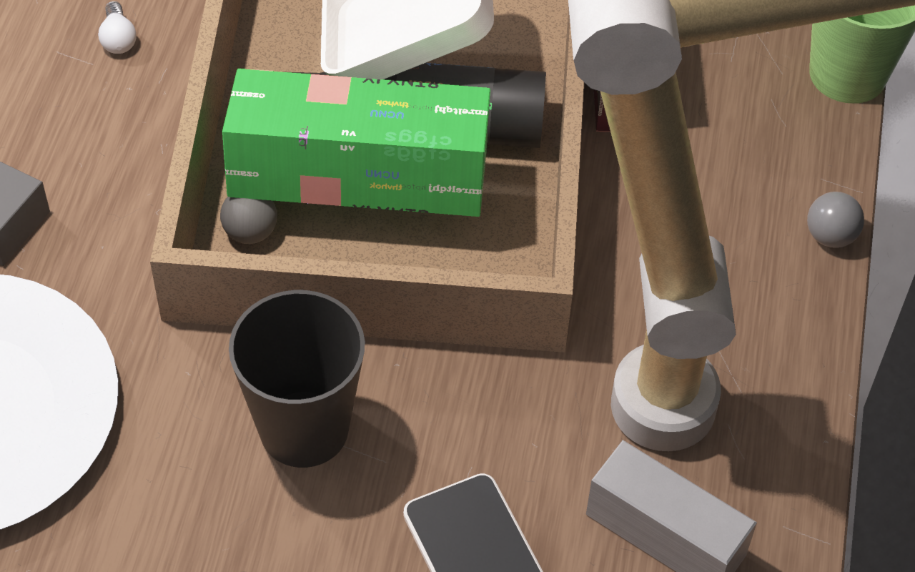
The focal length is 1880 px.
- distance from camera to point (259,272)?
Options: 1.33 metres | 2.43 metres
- 1.33 metres
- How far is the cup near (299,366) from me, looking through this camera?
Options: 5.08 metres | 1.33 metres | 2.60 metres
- 1.33 metres
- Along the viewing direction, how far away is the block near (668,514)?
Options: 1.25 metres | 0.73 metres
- 1.25 metres
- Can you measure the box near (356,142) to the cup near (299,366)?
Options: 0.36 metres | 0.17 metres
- 0.17 metres
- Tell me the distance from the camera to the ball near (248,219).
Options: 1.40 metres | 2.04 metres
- 1.40 metres
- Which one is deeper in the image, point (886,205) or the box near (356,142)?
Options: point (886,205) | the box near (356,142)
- point (886,205)
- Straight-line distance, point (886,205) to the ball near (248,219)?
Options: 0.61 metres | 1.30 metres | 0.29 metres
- 1.30 metres
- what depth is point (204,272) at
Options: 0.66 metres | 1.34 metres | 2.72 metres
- 1.34 metres
